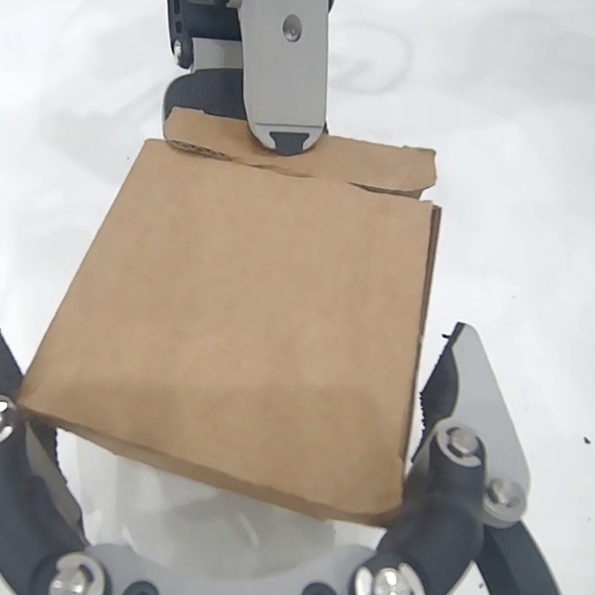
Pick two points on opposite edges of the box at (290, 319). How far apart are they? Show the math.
True size ≈ 8.3 cm
Edges: (71, 284), (419, 341)
Size in the image = √((419 − 71)² + (341 − 284)²) = 353 px
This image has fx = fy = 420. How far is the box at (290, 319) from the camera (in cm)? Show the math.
Depth = focal length × true size ÷ size in the image = 420 × 8.3 ÷ 353 = 9.9 cm
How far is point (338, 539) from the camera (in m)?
0.143
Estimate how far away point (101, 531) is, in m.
0.147
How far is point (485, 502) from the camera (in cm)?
7.9
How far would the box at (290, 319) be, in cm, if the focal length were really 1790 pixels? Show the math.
Depth = focal length × true size ÷ size in the image = 1790 × 8.3 ÷ 353 = 42.1 cm
